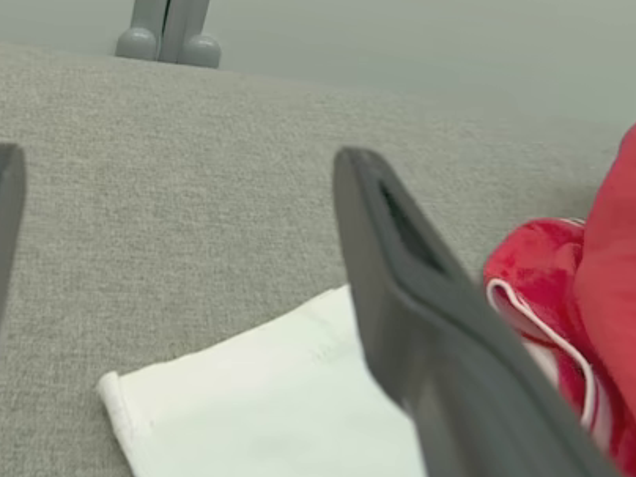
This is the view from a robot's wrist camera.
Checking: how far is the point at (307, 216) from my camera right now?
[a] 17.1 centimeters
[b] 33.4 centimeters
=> b
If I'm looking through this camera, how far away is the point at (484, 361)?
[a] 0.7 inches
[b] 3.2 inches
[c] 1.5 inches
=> b
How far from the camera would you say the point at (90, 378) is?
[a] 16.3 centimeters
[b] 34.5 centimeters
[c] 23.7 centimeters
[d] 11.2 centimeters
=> c
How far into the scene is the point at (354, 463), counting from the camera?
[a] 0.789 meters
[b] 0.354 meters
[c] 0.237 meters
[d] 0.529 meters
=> c
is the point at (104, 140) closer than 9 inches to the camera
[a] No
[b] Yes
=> a
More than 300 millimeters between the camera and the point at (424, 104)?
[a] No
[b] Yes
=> b
